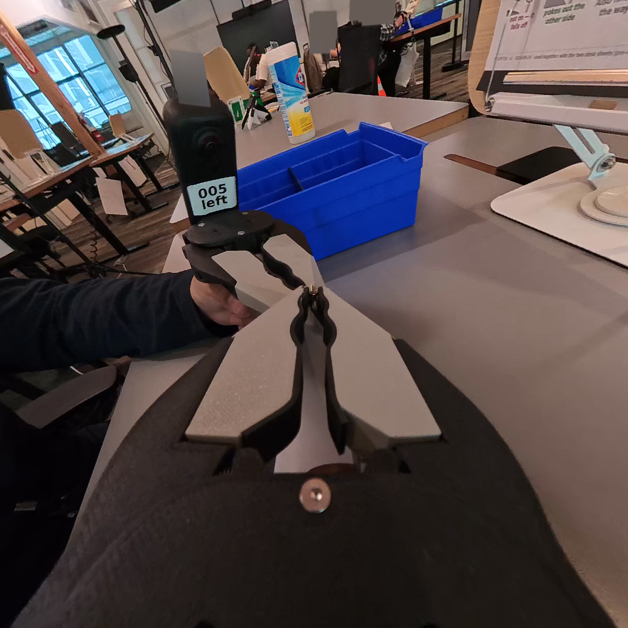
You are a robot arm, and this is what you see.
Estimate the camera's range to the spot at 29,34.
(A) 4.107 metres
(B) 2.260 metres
A
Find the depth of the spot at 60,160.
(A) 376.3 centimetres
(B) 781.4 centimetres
A
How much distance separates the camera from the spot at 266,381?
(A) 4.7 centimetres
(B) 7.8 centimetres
B
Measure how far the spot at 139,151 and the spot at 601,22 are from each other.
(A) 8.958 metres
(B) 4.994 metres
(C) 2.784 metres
B
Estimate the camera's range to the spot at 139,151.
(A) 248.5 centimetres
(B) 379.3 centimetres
B
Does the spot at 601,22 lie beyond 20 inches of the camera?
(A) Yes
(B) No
B
